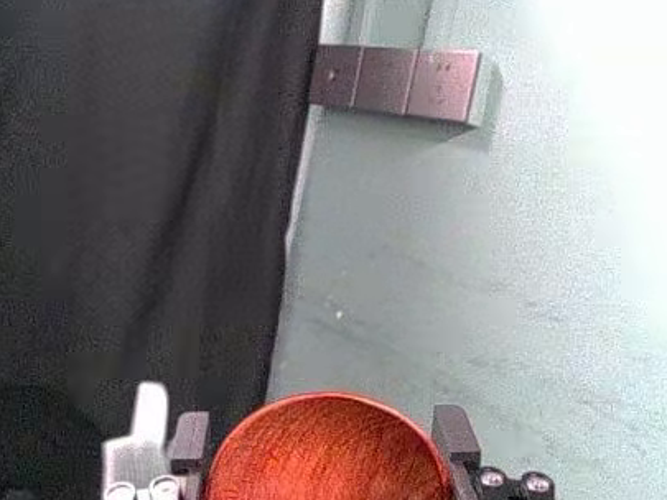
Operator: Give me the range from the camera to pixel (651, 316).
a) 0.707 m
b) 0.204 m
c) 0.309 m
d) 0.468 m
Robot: a
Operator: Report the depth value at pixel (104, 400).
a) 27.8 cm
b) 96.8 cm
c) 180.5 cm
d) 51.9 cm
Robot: b
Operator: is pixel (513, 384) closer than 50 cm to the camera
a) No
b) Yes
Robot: a
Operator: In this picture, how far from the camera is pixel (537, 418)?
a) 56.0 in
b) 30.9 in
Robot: b
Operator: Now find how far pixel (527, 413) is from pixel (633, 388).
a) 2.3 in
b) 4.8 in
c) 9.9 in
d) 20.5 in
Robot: b
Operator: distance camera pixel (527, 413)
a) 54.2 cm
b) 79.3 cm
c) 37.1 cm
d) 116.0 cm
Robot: b
